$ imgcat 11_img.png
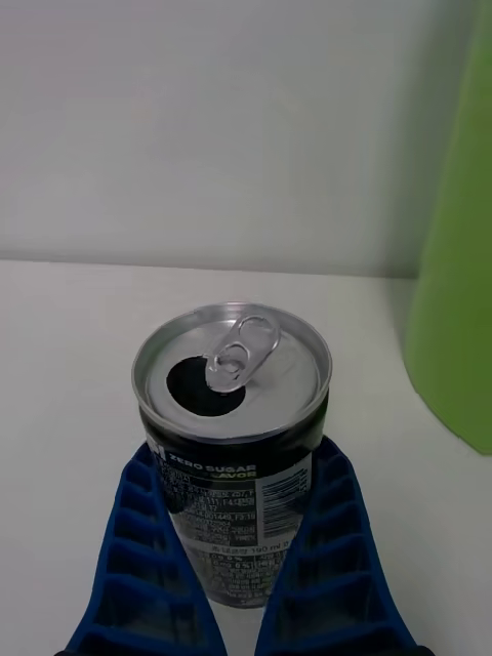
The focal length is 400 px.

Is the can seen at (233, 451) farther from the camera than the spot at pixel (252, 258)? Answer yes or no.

No.

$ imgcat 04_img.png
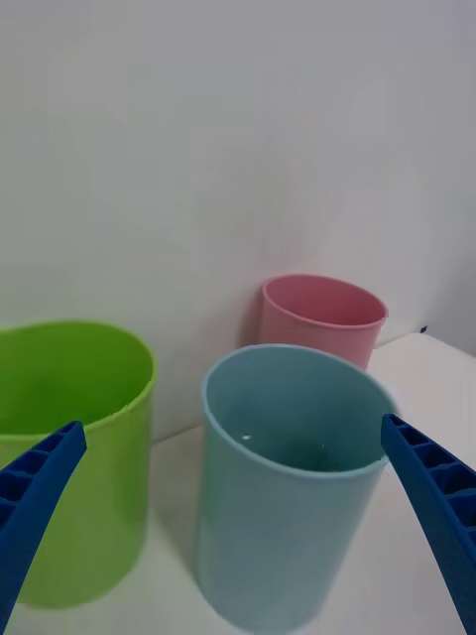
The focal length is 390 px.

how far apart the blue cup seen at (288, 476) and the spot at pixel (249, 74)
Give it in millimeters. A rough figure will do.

383

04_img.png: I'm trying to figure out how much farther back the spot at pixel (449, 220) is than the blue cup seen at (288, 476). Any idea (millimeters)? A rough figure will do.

539

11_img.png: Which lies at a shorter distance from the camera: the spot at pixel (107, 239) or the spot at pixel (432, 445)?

spot at pixel (432, 445)

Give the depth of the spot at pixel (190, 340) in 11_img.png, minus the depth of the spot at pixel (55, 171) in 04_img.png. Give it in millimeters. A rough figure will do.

-213

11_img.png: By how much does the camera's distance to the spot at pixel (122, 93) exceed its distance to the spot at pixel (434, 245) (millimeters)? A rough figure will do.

71

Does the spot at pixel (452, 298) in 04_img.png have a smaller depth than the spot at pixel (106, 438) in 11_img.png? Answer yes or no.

No.

